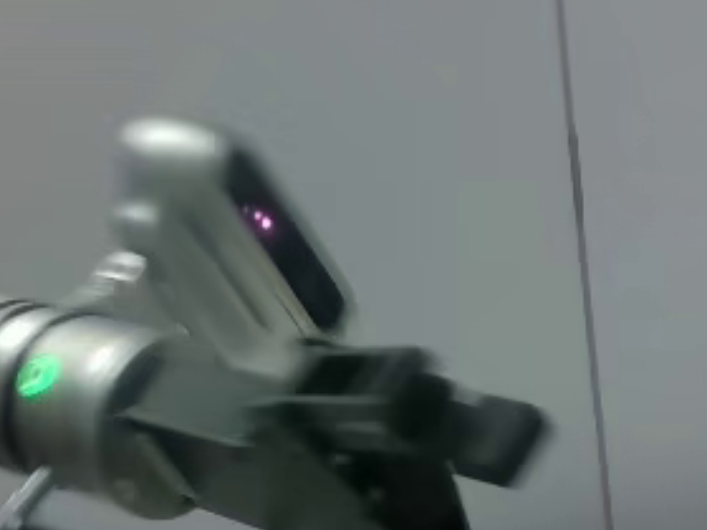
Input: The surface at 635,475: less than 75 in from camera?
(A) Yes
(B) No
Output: A
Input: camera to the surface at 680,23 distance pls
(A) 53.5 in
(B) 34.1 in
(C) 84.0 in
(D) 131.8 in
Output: B
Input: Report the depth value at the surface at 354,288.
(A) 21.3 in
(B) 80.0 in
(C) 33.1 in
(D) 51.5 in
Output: C
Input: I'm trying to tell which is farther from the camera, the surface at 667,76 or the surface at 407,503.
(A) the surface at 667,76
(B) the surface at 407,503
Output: A
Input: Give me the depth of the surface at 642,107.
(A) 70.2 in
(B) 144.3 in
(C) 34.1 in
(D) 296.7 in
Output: C
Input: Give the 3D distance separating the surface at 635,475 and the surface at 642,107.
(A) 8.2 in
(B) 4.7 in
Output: A
